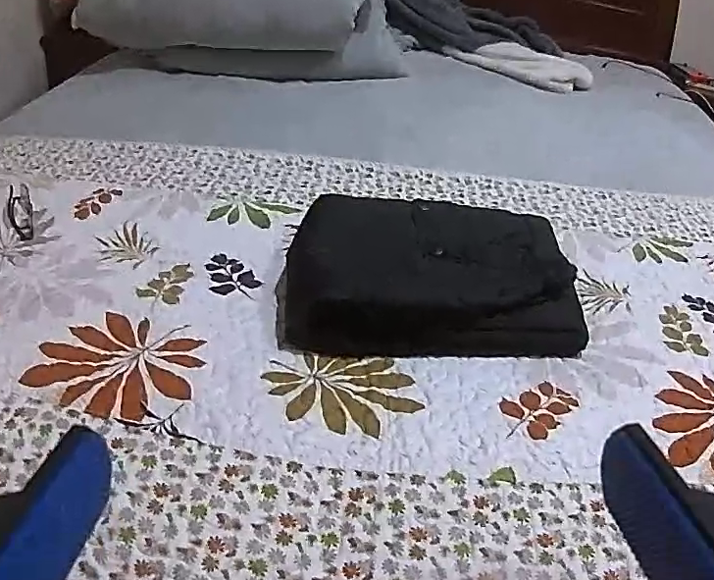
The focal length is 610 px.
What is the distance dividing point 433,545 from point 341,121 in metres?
0.93

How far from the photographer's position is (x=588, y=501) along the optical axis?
1.493 ft

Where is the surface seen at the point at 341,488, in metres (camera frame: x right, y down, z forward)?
(-0.012, 0.158, 0.464)

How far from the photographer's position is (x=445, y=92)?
4.514ft

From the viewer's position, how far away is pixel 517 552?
1.378 feet

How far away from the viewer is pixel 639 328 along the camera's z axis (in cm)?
65.8

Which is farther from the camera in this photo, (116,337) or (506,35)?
(506,35)

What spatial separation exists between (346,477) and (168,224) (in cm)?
47.4

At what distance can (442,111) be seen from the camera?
1270 millimetres

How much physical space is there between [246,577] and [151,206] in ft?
1.92

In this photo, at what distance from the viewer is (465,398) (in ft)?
1.83

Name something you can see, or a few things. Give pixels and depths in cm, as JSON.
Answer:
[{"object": "quilt", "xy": [157, 408], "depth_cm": 50.9}, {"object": "pants", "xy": [432, 276], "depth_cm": 62.1}]

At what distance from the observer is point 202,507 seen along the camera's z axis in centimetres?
43.0

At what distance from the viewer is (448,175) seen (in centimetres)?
100.9

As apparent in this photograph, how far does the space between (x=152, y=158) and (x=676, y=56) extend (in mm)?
1998

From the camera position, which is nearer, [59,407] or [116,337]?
[59,407]

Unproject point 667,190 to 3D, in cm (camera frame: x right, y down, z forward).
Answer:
(57.4, -17.9, 100.2)

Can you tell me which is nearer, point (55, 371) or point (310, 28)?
point (55, 371)
